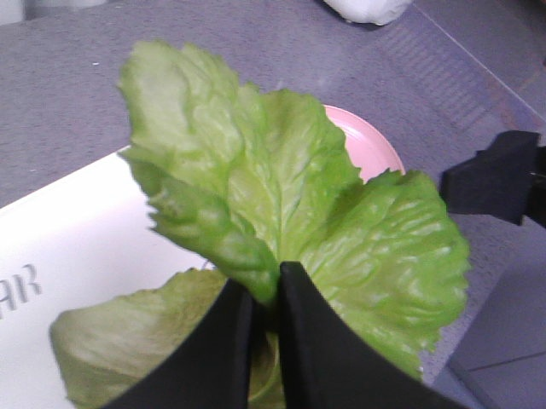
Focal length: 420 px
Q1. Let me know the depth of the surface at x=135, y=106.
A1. The depth is 0.096 m.

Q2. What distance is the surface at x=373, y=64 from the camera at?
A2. About 0.779 m from the camera.

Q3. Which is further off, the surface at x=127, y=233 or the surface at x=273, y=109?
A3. The surface at x=127, y=233 is deeper.

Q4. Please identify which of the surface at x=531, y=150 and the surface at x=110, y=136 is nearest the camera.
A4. Should be the surface at x=531, y=150.

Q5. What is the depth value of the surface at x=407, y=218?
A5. It's roughly 0.146 m from the lens.

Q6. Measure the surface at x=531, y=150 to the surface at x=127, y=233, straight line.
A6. Estimated: 0.358 m.

